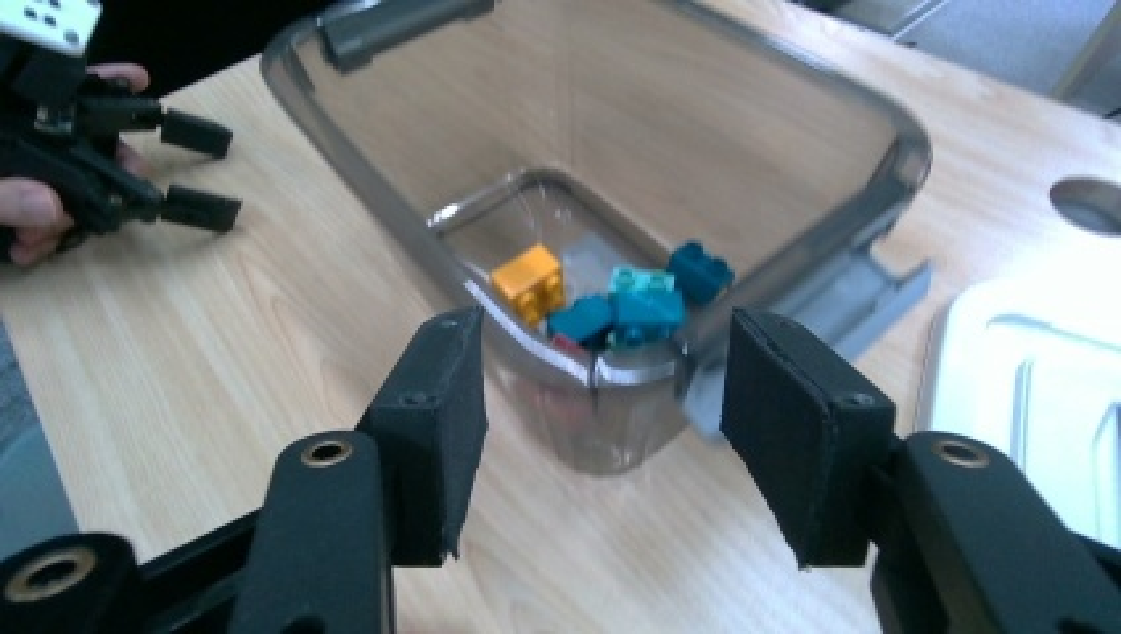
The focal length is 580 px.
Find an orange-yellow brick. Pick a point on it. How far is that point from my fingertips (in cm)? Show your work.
Where the fingertips would meet: at (604, 350), depth ≈ 11.2 cm
Orange-yellow brick: at (527, 281), depth ≈ 28.3 cm
Forward = object depth - fingertip depth = 28.3 - 11.2 = 17.1 cm
Right of the fingertips ≈ -2.4 cm
Down from the fingertips ≈ -2.4 cm
Straight-line distance = √(forward² + right² + down²) = √(17.1² + (-2.4)² + (-2.4)²) = 17.4 cm
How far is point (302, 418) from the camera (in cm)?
28.4
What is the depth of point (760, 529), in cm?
24.0
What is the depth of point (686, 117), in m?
0.28
